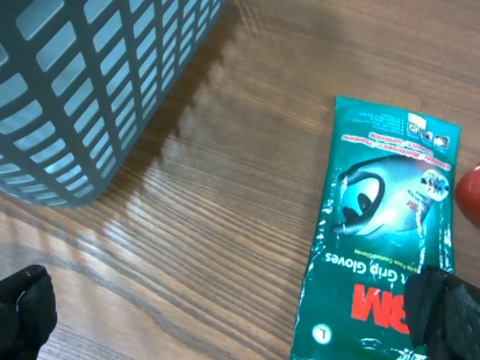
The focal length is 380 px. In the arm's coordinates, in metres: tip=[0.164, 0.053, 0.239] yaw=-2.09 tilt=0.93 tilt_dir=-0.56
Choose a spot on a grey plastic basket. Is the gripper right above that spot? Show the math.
Grey plastic basket: at (27, 57)
Going straight down, the gripper lands at: (214, 327)
Gap right in the picture ~ -0.090 m
Gap up in the picture ~ 0.098 m
Picture right, in the arm's axes = (cos(yaw), sin(yaw)) = (cos(-2.09), sin(-2.09)) = (-0.496, -0.868)
Picture up, in the arm's axes = (-sin(yaw), cos(yaw)) = (0.868, -0.496)
Move = gap right * picture right + gap up * picture up = -0.090 * (-0.496, -0.868) + 0.098 * (0.868, -0.496) = (0.130, 0.030) m
Target = tip + move = (0.164, 0.053) + (0.130, 0.030) = (0.294, 0.083) m
Length of the move = sqrt(0.130**2 + 0.030**2) = 0.133 m
Lined up (within 0.02 m)? 0.133 >= 0.02, so no
